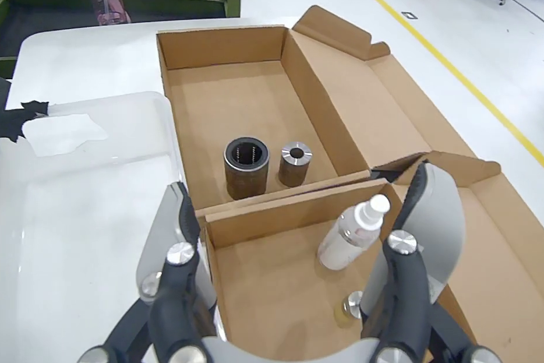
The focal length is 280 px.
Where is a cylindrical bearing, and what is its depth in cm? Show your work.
Position in the image: (239, 157)
Edges: (224, 169), (268, 166)
Size in pixels = √((268 − 224)² + (169 − 166)²) = 44 px
Actual size ≈ 4.8 cm
Depth = focal length × actual size ÷ size in pixels = 280 × 4.8 ÷ 44 = 30.5 cm
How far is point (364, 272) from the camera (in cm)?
33.8
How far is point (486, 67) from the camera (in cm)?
204.6
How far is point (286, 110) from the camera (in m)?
0.460
